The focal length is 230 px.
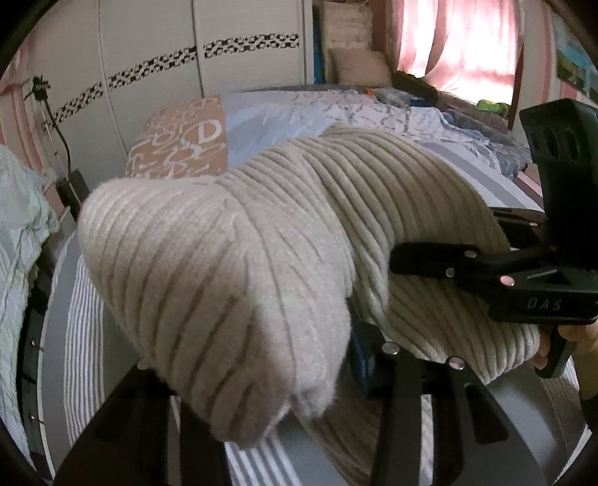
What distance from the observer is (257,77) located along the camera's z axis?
172.1 centimetres

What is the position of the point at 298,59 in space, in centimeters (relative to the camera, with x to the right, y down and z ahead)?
(-0.7, -181.8, 169.8)

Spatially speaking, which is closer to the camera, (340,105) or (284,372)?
(284,372)

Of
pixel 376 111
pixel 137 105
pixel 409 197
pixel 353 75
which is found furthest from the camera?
pixel 353 75

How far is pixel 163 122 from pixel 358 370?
5.000 ft

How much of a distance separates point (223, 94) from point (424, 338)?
6.294ft

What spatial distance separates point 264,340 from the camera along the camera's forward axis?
2.56 inches

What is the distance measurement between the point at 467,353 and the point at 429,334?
26 mm

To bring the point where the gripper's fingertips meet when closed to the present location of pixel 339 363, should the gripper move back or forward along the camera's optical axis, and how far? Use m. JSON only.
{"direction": "back", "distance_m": 0.051}

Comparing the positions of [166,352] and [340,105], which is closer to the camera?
[166,352]

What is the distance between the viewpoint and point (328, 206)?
0.110 metres

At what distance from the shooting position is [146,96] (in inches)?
56.28

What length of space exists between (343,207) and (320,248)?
0.027m

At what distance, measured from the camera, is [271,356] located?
2.48 inches

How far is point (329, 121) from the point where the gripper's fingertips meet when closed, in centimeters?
102.4

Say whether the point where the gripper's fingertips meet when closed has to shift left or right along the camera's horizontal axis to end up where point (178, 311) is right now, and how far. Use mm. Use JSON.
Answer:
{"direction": "left", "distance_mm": 40}

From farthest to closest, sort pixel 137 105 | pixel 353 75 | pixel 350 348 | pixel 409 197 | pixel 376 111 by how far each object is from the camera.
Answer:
pixel 353 75 → pixel 137 105 → pixel 376 111 → pixel 409 197 → pixel 350 348

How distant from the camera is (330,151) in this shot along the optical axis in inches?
4.85

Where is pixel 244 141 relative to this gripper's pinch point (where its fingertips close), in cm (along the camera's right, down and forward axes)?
(-23.6, -48.3, 76.9)

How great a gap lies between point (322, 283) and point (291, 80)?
240.8 cm

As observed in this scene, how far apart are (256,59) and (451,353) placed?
7.781 feet

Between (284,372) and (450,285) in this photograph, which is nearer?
(284,372)

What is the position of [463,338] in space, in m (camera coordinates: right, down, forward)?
(0.085, 0.048, 0.090)

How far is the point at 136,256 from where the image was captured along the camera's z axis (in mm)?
71

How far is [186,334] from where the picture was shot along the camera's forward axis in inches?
2.54

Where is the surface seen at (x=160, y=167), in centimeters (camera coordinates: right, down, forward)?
(-64.3, -36.3, 87.9)

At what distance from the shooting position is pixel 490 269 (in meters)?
0.075
